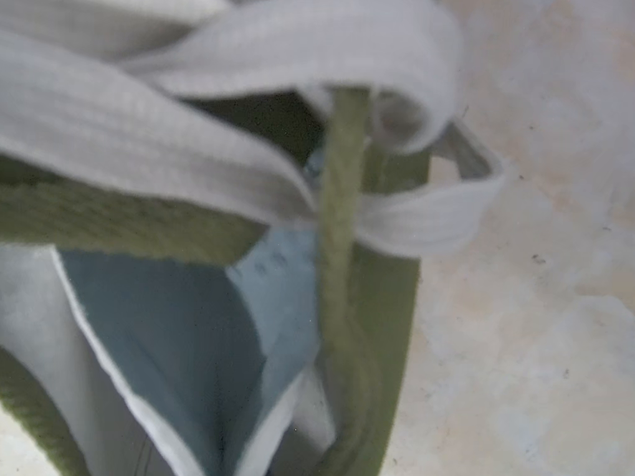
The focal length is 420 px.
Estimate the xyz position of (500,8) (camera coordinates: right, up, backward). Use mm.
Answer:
(49, 61, -131)

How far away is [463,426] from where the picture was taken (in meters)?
0.167

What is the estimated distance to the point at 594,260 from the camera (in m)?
0.156

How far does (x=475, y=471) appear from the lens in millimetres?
173

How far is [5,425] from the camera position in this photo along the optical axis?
146mm

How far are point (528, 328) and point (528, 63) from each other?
0.260 feet

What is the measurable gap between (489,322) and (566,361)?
0.097 feet

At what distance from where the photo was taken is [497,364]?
16.2 centimetres

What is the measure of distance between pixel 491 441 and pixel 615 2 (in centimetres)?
13.5

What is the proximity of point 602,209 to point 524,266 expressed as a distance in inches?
1.06

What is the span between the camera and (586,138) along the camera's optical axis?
0.145m

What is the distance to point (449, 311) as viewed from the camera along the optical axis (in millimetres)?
154

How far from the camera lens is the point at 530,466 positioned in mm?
175

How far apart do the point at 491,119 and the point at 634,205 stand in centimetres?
5.1

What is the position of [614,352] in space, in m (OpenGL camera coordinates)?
(0.095, -0.035, -0.166)

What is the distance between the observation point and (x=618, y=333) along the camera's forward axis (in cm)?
16.4

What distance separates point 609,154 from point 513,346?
6.3 cm

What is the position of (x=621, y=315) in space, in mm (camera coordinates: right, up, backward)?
(95, -23, -162)
